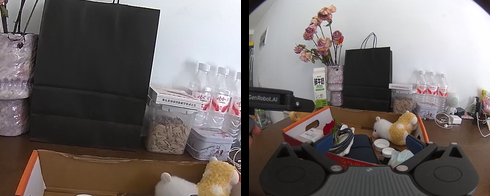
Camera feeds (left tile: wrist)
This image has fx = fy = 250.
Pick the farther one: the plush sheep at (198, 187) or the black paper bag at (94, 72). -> The black paper bag
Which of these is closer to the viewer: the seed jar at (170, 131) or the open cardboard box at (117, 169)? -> The open cardboard box
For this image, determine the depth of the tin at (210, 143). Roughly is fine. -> 23 inches
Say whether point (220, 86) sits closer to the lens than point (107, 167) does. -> No
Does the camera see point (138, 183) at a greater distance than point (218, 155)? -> No
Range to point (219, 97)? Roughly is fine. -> 26 inches
